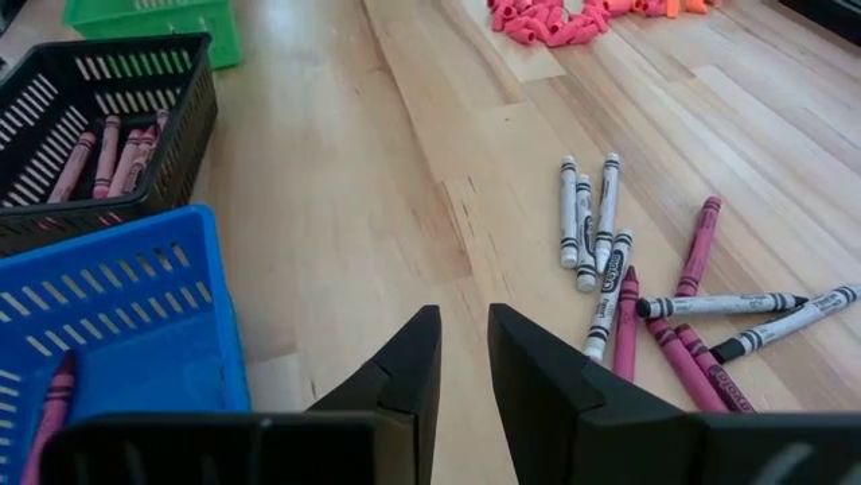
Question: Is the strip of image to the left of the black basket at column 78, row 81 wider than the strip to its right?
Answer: No.

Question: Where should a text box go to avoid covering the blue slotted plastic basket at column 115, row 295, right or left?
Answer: Right.

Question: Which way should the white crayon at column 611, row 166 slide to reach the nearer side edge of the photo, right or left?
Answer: Right.

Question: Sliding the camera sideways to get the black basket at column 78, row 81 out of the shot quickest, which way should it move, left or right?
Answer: Right.

